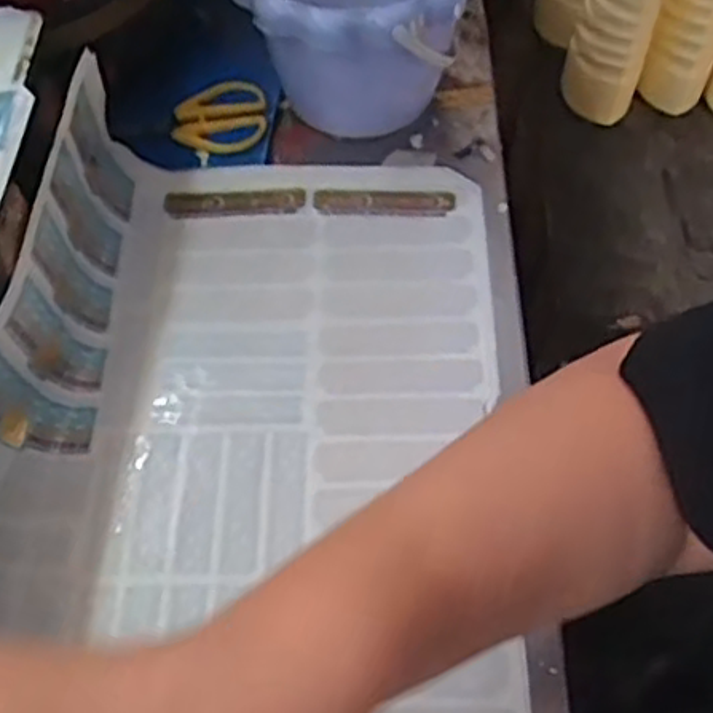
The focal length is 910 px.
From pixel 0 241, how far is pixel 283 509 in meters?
0.20

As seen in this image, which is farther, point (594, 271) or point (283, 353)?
point (594, 271)

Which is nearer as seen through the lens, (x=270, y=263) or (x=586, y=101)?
(x=270, y=263)

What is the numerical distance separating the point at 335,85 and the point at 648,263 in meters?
0.46

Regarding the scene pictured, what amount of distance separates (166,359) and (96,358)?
1.68 inches

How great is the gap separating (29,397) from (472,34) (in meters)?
0.44

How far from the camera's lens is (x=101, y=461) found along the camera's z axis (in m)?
0.51

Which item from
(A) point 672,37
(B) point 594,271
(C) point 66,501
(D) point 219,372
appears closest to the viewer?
(C) point 66,501

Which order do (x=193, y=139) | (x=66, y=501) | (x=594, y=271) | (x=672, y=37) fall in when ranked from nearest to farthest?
(x=66, y=501), (x=193, y=139), (x=594, y=271), (x=672, y=37)

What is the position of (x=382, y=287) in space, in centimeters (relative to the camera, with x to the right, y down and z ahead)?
(1.6, -4.2, 57.0)

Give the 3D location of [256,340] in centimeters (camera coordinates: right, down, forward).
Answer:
(-6.1, -0.9, 55.4)

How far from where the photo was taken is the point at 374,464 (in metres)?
0.49

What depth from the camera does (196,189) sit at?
626mm

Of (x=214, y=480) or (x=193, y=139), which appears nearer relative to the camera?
(x=214, y=480)

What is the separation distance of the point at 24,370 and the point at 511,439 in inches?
11.58

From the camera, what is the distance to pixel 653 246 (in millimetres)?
946

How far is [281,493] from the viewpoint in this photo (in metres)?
0.49

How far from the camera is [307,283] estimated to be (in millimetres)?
575

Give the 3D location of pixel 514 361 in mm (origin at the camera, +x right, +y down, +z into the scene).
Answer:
(94, 4, 546)

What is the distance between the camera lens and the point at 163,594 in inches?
17.92

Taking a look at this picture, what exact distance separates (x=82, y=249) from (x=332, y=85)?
190 millimetres

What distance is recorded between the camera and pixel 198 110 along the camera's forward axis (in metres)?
0.66

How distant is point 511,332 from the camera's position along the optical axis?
555 millimetres
